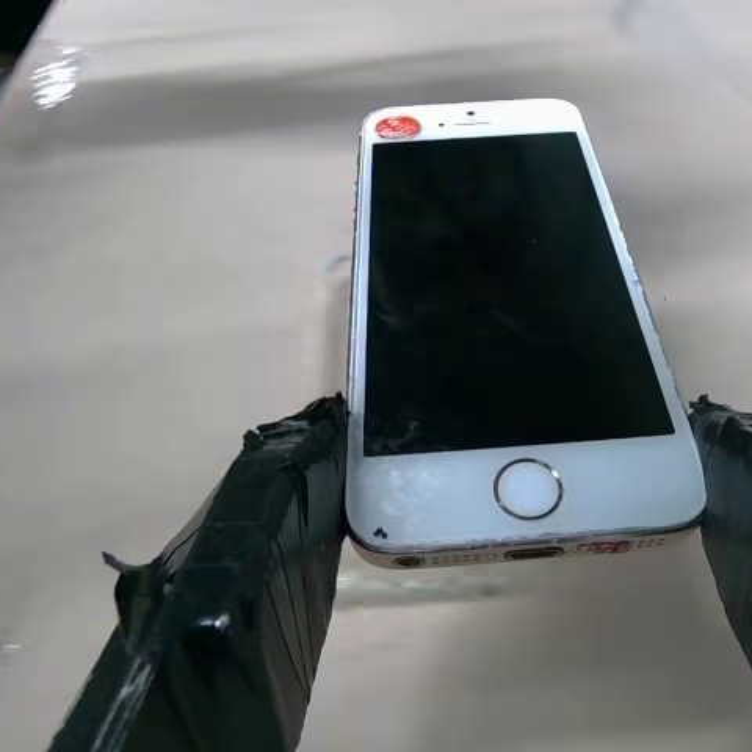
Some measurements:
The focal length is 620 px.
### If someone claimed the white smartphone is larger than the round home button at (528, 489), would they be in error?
No

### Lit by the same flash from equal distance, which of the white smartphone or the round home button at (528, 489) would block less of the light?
The round home button

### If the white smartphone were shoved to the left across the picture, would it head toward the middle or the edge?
The middle

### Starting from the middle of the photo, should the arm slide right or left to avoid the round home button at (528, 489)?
Left

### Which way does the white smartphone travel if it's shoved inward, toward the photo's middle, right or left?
Left

